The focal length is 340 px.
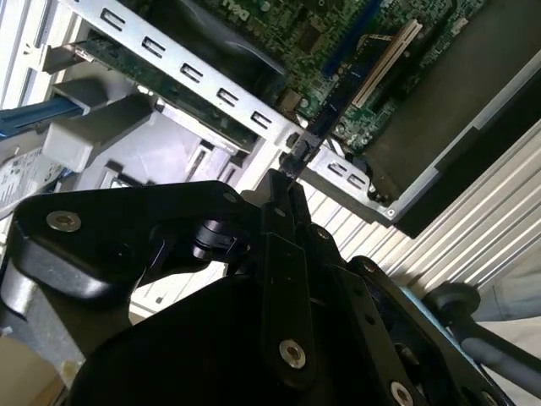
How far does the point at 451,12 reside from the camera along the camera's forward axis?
29.7 centimetres

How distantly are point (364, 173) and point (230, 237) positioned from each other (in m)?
0.120

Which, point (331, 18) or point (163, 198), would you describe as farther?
point (331, 18)

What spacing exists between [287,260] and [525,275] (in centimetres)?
70.7

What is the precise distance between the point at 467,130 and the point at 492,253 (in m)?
0.318

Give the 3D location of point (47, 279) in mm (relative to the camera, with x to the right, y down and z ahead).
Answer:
(-44, 15, 66)

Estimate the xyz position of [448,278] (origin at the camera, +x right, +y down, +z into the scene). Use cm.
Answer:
(24.5, 10.5, 45.6)

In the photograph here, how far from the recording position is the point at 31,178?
302mm

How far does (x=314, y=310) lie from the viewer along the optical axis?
88 mm

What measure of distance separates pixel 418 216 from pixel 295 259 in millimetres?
153

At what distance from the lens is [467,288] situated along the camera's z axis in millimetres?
459

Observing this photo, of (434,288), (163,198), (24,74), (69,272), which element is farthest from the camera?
(434,288)

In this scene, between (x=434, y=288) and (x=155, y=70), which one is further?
(x=434, y=288)

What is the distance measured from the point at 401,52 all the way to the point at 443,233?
234 mm

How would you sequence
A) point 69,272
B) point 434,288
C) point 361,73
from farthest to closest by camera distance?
1. point 434,288
2. point 361,73
3. point 69,272

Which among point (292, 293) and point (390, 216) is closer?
point (292, 293)

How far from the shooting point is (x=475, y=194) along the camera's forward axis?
0.398m

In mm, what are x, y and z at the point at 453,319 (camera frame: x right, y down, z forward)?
(246, 157, 444)

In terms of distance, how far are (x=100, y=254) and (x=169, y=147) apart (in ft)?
1.023

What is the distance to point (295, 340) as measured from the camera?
0.216ft

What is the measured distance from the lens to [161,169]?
0.376m

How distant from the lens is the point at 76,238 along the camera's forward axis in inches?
2.71

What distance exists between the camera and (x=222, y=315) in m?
0.075
